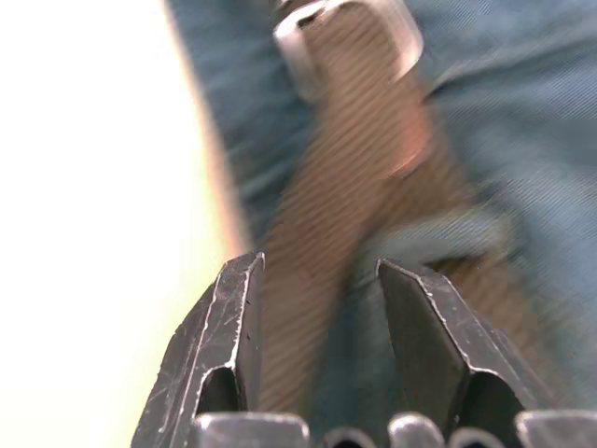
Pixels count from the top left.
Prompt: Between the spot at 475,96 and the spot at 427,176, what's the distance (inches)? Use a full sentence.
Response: As the crow flies, the spot at 475,96 to the spot at 427,176 is 1.8 inches.

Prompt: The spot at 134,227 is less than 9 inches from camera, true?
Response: Yes.

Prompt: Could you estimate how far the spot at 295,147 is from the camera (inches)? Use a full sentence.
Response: The distance between the lens and the spot at 295,147 is 5.6 inches.

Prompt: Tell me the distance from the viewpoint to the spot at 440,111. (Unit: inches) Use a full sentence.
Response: The camera is separated from the spot at 440,111 by 5.6 inches.

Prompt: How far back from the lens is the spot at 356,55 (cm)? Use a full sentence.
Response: Looking through the camera, the spot at 356,55 is about 13.0 centimetres away.

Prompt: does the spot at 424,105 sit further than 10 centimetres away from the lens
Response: Yes.

